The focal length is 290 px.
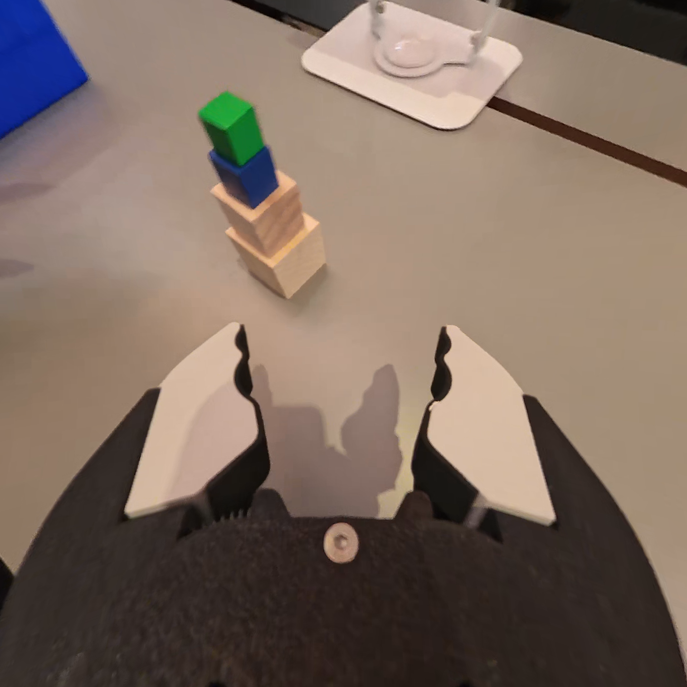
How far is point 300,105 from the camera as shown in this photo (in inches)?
13.17

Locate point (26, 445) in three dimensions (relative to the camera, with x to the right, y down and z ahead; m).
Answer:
(-0.246, 0.079, 0.223)

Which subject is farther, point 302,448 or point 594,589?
point 302,448

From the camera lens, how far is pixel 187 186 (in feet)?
0.991

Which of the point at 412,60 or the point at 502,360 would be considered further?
the point at 412,60

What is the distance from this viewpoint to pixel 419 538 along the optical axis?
0.050 m

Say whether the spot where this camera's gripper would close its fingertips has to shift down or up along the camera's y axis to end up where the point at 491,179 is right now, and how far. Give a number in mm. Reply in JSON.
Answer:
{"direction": "up", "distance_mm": 155}

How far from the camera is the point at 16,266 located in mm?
278

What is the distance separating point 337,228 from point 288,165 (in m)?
0.098

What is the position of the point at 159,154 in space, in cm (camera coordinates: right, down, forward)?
(-20.4, -20.9, 31.9)

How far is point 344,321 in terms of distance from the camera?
24.5 cm

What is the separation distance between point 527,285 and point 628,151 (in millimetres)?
197

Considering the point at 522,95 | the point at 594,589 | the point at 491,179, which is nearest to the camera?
the point at 594,589

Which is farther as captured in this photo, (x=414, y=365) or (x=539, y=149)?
(x=539, y=149)

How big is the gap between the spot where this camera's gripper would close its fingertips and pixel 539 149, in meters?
0.317

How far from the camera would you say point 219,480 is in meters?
0.062

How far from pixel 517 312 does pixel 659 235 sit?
15.6cm

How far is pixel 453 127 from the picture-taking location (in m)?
0.307

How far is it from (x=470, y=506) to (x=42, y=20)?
22.48 inches

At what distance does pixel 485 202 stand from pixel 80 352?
1.281ft

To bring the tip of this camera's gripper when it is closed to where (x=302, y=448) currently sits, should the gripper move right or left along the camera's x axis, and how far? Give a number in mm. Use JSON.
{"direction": "left", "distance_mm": 30}

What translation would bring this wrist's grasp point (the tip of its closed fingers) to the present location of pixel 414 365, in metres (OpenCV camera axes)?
(0.057, 0.026, 0.087)

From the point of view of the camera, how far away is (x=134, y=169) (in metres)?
0.312

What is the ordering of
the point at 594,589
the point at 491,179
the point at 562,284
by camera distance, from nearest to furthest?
the point at 594,589, the point at 562,284, the point at 491,179

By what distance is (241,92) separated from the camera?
0.346m

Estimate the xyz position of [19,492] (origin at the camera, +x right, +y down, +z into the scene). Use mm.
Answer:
(-239, 110, 213)

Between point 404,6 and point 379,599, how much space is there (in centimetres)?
60.5
